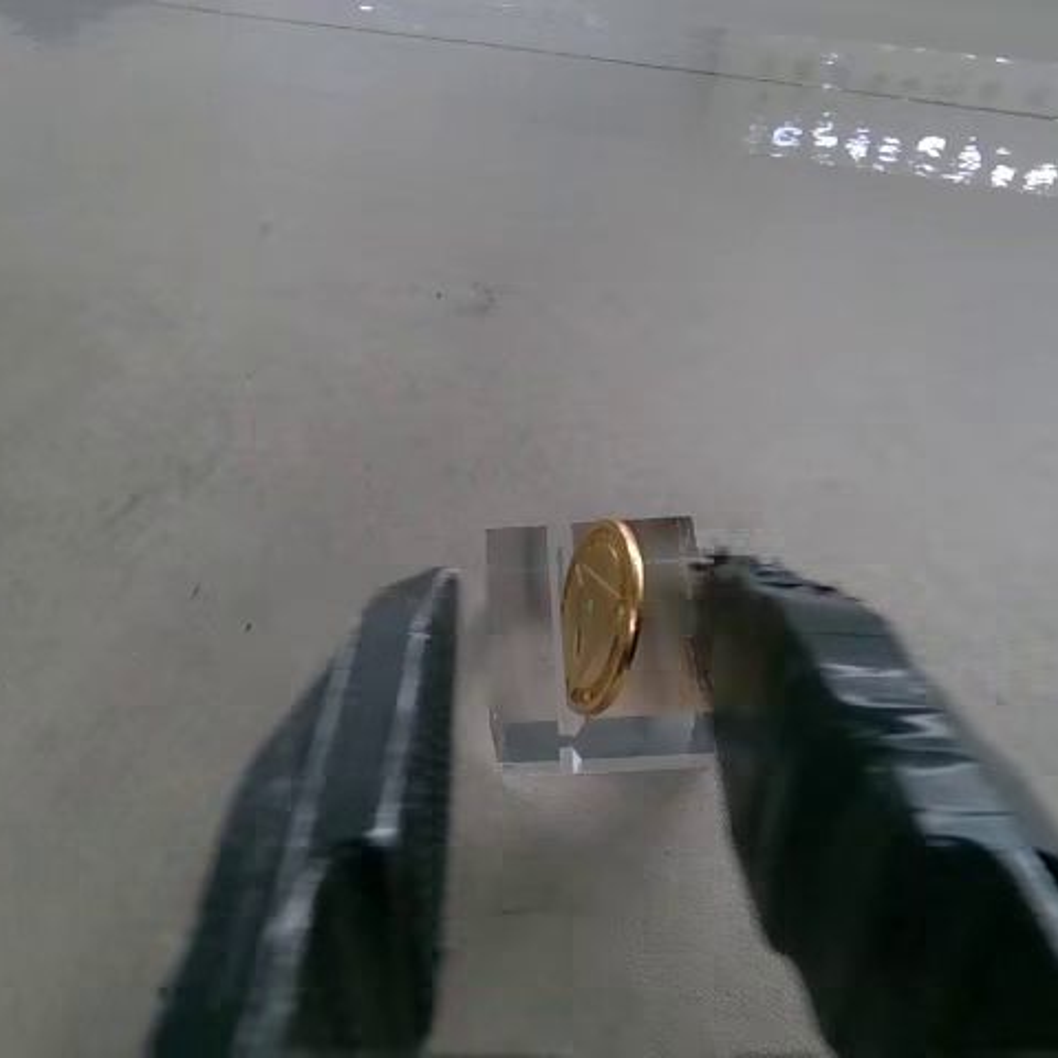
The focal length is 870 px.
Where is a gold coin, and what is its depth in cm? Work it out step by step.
Pixel: (602, 594)
Endpoints: (602, 523), (602, 710)
Size in pixels = 710 − 523 = 187 px
Real size ≈ 2.2 cm
Depth = focal length × real size / size in pixels = 870 × 2.2 / 187 = 10.2 cm
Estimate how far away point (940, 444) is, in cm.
14.3
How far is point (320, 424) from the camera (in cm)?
15.5
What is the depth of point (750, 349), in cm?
15.9
